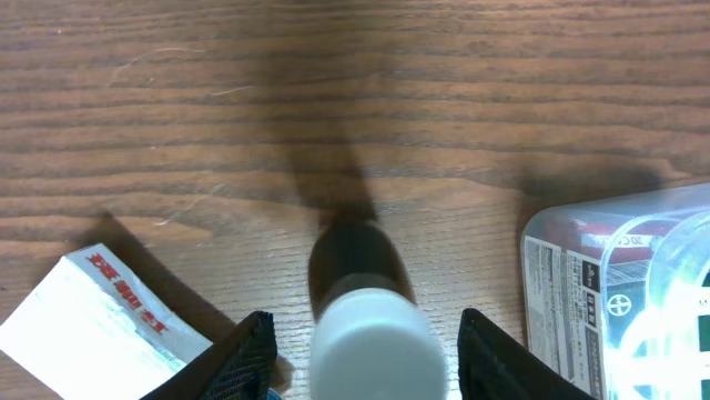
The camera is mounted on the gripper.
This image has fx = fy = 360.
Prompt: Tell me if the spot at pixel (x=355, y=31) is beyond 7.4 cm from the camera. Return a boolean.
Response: True

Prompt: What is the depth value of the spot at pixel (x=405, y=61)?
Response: 17.6 cm

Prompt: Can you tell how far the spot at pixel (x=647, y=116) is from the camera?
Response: 18.4 cm

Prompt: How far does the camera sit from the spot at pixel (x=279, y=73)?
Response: 17.4 cm

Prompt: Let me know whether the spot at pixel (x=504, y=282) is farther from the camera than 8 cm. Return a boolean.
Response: True

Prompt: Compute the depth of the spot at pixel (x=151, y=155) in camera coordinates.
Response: 17.3 cm

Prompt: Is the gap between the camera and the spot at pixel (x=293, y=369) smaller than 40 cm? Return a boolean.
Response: True

